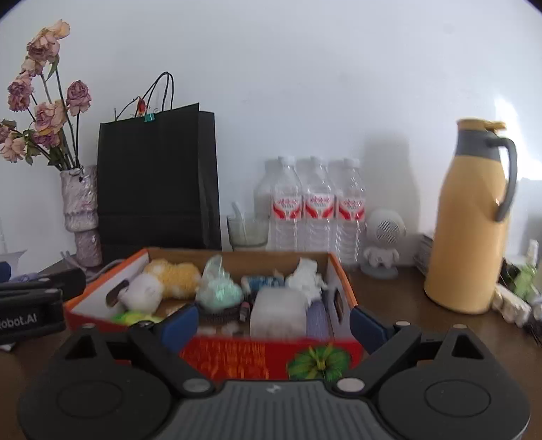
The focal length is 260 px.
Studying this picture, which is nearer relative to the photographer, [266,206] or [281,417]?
[281,417]

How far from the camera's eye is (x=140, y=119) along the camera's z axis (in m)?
0.446

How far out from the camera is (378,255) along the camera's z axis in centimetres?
48.8

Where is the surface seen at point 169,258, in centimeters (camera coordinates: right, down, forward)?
(-17.7, 6.5, 43.0)

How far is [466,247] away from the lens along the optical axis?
316mm

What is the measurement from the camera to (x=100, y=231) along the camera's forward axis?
0.480 metres

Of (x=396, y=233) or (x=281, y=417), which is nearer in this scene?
(x=281, y=417)

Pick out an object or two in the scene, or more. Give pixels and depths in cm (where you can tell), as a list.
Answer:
- yellow-and-white plush toy (168, 277): 37.3 cm
- mint plastic bag (218, 291): 33.4 cm
- glass (248, 230)
- yellow thermos jug (468, 217): 31.1 cm
- orange-rimmed cardboard box (345, 279): 30.5 cm
- frosted white tub (278, 311): 28.8 cm

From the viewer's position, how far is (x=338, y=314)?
30.5 cm

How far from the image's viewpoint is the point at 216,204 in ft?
1.763

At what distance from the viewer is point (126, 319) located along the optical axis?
0.924 feet

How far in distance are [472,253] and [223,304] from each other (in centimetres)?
37.5

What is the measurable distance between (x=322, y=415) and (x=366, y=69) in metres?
0.595

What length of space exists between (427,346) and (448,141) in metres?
0.578

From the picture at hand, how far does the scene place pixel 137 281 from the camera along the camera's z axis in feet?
1.129

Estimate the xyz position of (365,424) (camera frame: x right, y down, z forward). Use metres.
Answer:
(0.019, 0.040, 0.038)

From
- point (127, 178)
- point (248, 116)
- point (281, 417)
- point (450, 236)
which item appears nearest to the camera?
point (281, 417)

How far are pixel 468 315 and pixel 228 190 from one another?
20.39 inches
